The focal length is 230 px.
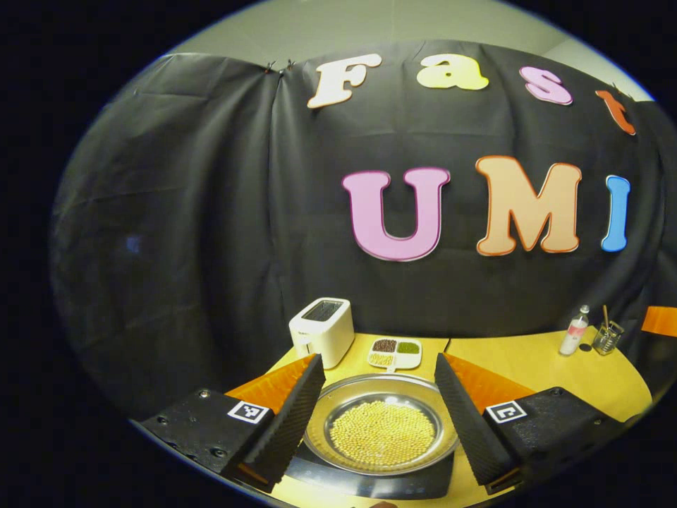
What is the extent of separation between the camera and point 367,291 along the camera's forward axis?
701 millimetres

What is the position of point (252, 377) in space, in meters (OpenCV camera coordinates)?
(-0.361, 0.524, 0.704)

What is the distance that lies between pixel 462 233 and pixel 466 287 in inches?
7.02

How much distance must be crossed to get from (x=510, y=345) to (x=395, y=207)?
0.608 metres

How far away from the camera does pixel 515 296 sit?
498mm

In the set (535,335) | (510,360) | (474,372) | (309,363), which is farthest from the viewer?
(535,335)

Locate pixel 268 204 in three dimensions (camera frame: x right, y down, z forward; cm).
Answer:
(-25.9, -19.8, 77.2)

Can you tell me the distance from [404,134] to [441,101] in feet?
0.578

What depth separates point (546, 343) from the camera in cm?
42.5

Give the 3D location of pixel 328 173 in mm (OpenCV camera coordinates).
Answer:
(-41, -285, 672)

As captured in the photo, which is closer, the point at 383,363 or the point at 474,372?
the point at 474,372

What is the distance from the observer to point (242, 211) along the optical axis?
699mm

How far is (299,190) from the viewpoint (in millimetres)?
726

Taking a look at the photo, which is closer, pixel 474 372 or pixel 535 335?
pixel 474 372

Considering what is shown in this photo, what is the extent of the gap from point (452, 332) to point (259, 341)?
0.679m

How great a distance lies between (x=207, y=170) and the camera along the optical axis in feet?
1.901

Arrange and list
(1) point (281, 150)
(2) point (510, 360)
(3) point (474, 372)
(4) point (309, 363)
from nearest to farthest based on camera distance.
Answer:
(3) point (474, 372) → (4) point (309, 363) → (2) point (510, 360) → (1) point (281, 150)

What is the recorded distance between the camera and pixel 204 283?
0.600m

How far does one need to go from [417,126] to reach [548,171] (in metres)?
0.409

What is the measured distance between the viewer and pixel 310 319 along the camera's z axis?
58.3 centimetres

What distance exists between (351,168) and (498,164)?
0.424m

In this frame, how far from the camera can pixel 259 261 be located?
29.83 inches

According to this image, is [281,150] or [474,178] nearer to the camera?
[474,178]
